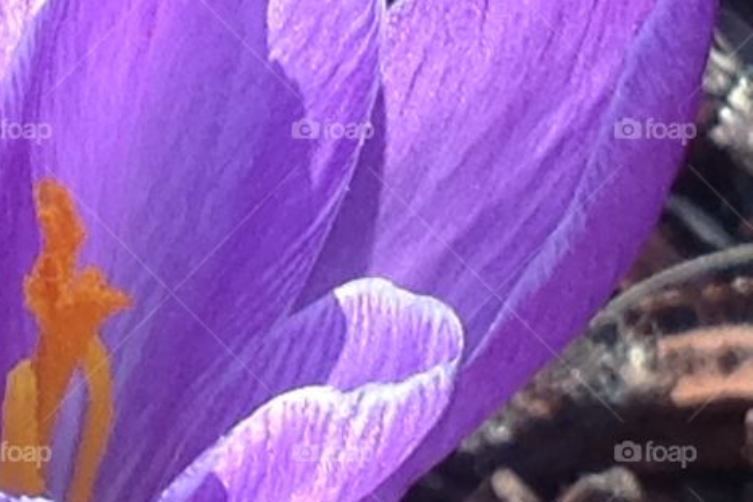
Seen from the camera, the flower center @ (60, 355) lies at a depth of 19.2 centimetres.
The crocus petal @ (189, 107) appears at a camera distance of 19.1 centimetres.
